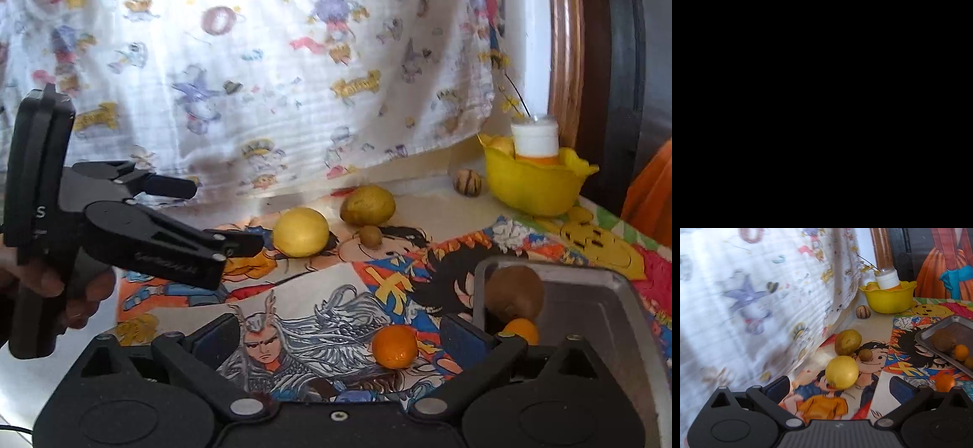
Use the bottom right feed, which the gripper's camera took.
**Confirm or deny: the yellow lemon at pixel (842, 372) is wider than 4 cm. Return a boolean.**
True

